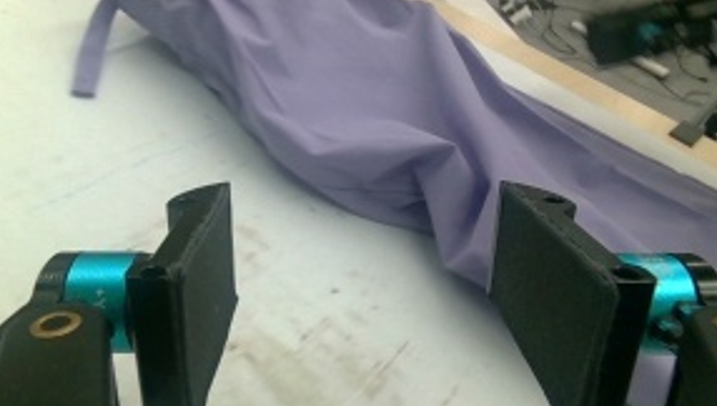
How far does the surface at column 680, row 221 sit from the garment at column 362, row 96? Reply in plain English.
=> The garment at column 362, row 96 and the surface at column 680, row 221 are 195 millimeters apart.
The garment at column 362, row 96 or the surface at column 688, row 109: which one is farther away from the camera? Reply in plain English.
=> Between the garment at column 362, row 96 and the surface at column 688, row 109, the object deeper in the scene is the surface at column 688, row 109.
Length of the straight line joining the surface at column 166, row 317 and the surface at column 169, row 119? Reply in plain English.
=> The distance from the surface at column 166, row 317 to the surface at column 169, row 119 is 211 millimeters.
closer one? the surface at column 329, row 251 / the surface at column 169, row 119
Reply in plain English.
=> When the surface at column 329, row 251 and the surface at column 169, row 119 are compared by distance to the camera, the closer is the surface at column 329, row 251.
Is the surface at column 680, row 221 in front of the surface at column 705, row 299, as seen from the camera? Answer yes or no.
=> no
